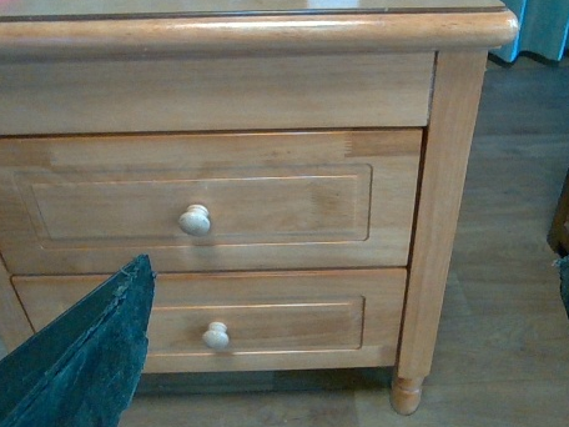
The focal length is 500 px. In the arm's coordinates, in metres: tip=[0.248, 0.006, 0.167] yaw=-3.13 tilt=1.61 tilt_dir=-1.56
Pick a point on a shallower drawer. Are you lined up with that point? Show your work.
Shallower drawer: at (282, 325)
Going straight down, the gripper lands: below the picture
Error right in the picture: about -0.046 m
Error up in the picture: about 0.291 m
Picture right, in the arm's axes = (cos(yaw), sin(yaw)) = (cos(-3.13), sin(-3.13)) = (-1.000, -0.012)
Picture up, in the arm's axes = (-sin(yaw), cos(yaw)) = (0.012, -1.000)
Move = error right * picture right + error up * picture up = -0.046 * (-1.000, -0.012) + 0.291 * (0.012, -1.000) = (0.049, -0.290) m
Target = tip + move = (0.248, 0.006) + (0.049, -0.290) = (0.297, -0.284) m
Length of the move = sqrt(0.049^2 + (-0.290)^2) = 0.294 m
Lined up (within 0.02 m)? 0.294 >= 0.02, so no
